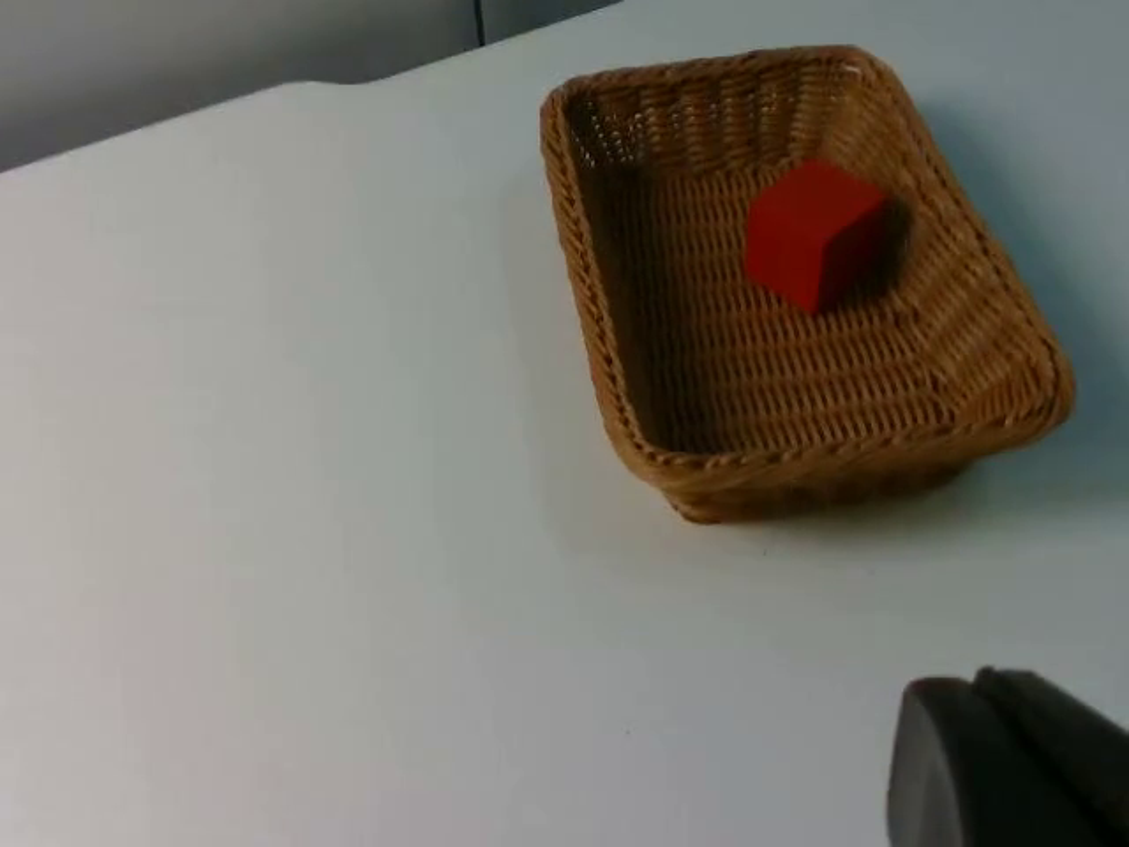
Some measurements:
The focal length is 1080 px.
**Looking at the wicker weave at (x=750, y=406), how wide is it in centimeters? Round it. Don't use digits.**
Twenty centimetres

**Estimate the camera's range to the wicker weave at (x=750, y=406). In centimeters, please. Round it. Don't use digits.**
Fifty-four centimetres

